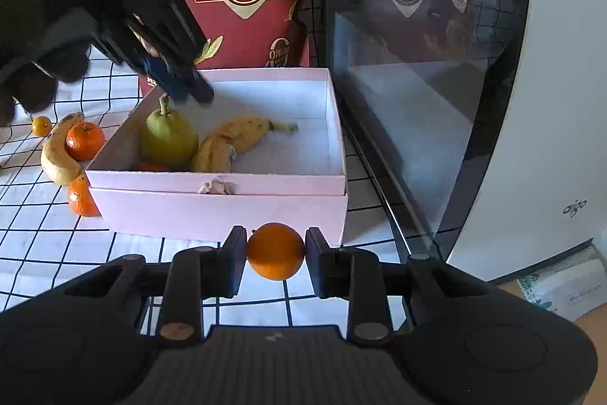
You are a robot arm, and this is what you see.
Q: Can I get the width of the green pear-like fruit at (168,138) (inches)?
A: Best guess: 2.2 inches.
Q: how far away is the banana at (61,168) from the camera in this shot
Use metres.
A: About 0.297 metres.
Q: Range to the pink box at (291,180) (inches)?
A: Looks like 8.4 inches.
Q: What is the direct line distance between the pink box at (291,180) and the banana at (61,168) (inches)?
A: 10.0 inches or so.
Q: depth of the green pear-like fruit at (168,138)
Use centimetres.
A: Looks like 28.8 centimetres.
